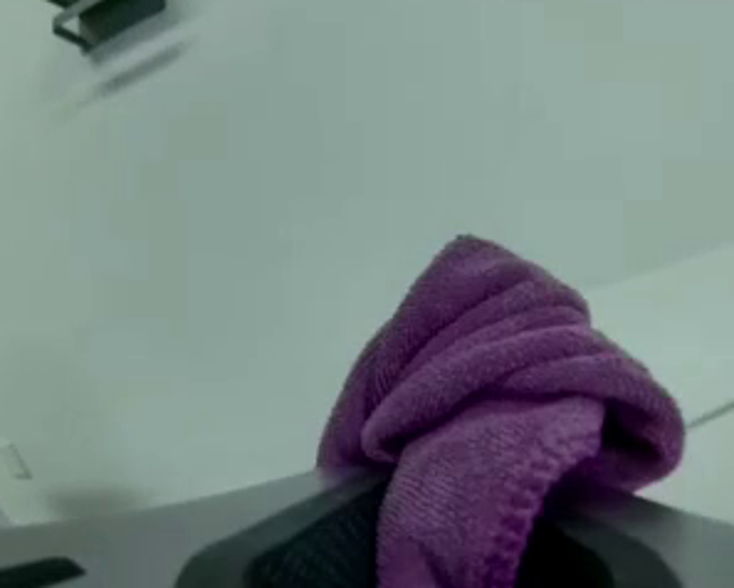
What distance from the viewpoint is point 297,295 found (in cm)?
56.2

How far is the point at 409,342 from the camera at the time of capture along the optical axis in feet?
0.34

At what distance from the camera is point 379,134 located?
19.26 inches

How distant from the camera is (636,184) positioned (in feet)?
1.53

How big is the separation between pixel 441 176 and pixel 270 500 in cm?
48.2

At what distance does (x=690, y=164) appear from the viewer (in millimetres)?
446

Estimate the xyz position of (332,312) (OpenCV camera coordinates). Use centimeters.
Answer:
(-5.2, 2.8, 56.5)

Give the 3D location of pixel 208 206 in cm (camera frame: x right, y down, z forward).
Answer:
(-23.5, -12.6, 53.8)

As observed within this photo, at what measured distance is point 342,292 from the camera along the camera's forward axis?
1.822 ft

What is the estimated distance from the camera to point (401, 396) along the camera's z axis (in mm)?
96

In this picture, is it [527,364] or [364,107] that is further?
[364,107]

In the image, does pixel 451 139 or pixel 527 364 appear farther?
pixel 451 139

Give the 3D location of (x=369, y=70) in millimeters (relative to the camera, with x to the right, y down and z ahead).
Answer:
(-5, -304, 466)

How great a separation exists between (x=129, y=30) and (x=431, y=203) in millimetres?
547

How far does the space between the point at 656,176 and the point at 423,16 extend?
428 mm

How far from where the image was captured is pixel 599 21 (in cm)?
40.5

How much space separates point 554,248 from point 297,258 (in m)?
0.38

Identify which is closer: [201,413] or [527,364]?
[527,364]

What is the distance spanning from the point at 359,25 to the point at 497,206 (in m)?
0.32

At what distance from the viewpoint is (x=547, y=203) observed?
1.615ft

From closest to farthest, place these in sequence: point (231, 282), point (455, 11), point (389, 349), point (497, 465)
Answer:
point (497, 465), point (389, 349), point (455, 11), point (231, 282)

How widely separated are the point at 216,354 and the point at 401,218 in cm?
36.6

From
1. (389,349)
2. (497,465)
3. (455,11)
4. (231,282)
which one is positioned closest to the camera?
(497,465)
